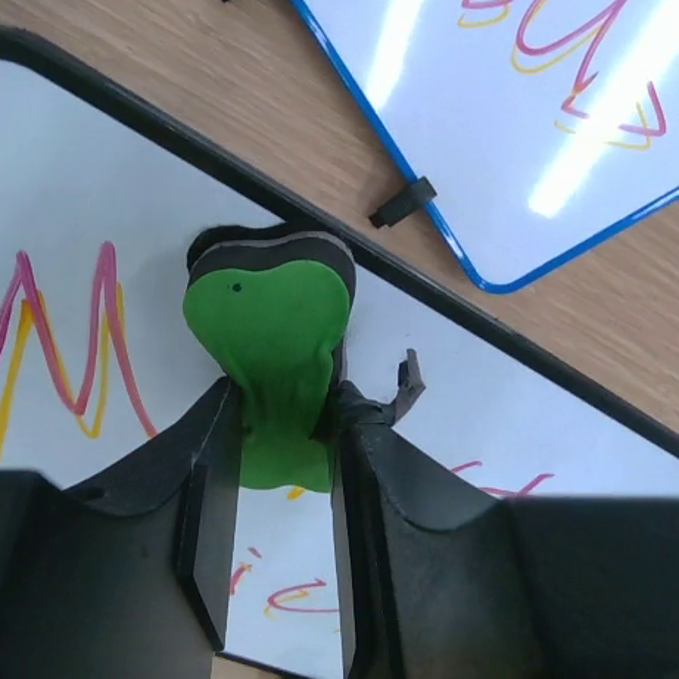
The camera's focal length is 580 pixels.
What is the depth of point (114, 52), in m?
0.282
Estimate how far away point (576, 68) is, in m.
0.290
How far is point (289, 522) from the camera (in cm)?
20.6
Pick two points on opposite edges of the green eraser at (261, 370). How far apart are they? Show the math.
Real size ~ 6.8 cm
Edge pixels: (248, 488), (277, 228)
Size in the image = sqrt((277 - 248)**2 + (488 - 228)**2) = 262 px
